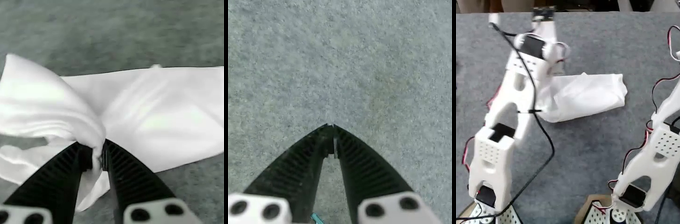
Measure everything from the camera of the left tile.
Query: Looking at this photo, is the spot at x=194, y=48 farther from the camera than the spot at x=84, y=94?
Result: Yes
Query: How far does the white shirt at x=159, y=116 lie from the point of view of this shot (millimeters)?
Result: 199 mm
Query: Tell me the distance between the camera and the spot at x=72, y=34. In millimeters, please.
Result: 217 mm
